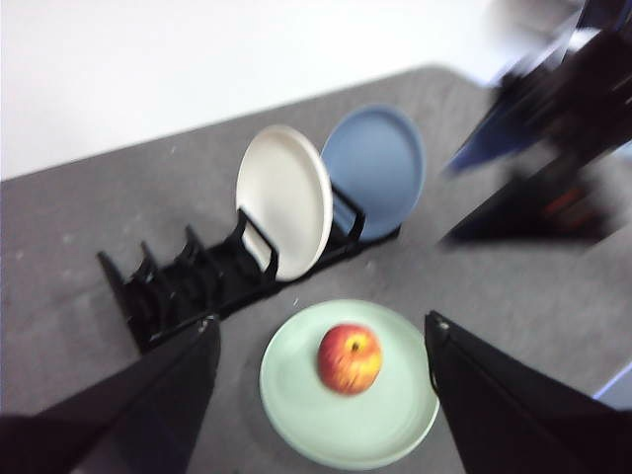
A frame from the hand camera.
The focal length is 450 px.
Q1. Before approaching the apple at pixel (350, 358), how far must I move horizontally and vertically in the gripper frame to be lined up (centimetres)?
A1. right: 2.9, down: 21.8

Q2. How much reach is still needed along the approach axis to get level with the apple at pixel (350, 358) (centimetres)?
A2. 29.0

